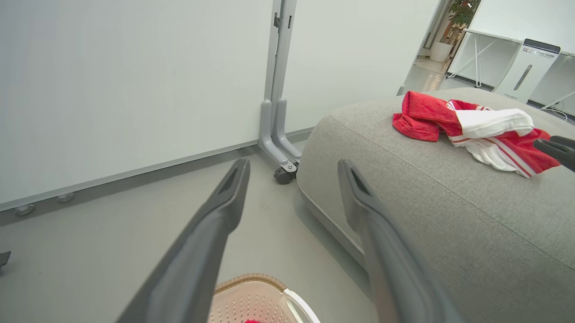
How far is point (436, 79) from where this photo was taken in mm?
2905

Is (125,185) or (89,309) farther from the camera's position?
(125,185)

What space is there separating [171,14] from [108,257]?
0.560 metres

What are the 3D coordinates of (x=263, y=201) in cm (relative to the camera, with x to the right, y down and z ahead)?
(-7.5, 14.6, 68.2)

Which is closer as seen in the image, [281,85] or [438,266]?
[438,266]

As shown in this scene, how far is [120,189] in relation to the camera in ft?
2.065

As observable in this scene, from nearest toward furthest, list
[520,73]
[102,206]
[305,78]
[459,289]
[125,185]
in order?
[459,289]
[102,206]
[125,185]
[305,78]
[520,73]

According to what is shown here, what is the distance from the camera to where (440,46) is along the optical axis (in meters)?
3.597

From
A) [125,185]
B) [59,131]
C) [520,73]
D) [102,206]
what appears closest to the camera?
[59,131]

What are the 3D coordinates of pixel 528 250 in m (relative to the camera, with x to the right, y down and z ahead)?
(0.318, 0.127, 0.270)

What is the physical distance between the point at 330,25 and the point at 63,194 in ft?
3.038

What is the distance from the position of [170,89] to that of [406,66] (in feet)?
4.013

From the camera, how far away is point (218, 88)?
0.629 meters

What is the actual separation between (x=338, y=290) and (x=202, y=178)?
508mm

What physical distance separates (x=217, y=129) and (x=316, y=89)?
0.427 m

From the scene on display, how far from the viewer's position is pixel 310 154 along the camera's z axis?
1.768 feet

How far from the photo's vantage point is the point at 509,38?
7.685ft

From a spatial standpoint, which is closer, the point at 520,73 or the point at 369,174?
the point at 369,174

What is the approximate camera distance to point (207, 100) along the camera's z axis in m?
0.628

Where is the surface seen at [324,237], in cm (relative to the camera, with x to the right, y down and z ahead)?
(10.3, 23.2, 60.9)

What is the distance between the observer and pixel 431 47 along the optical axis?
12.476 feet

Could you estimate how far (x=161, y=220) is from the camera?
0.572 metres

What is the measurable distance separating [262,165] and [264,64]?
1.157 feet
